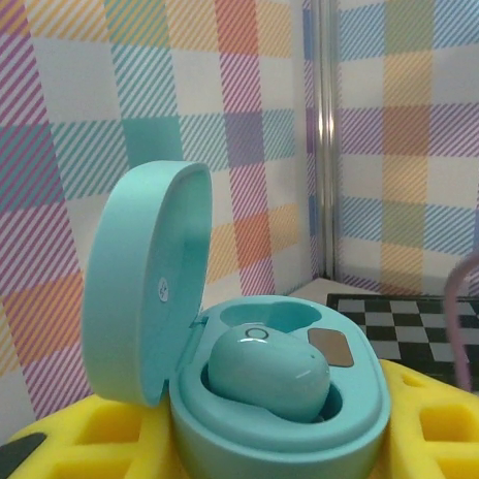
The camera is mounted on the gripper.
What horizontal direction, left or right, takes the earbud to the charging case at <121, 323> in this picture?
left

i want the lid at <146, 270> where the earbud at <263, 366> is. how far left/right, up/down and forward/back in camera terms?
right: 1.5 centimeters, down: 1.6 centimeters, forward: 0.9 centimeters

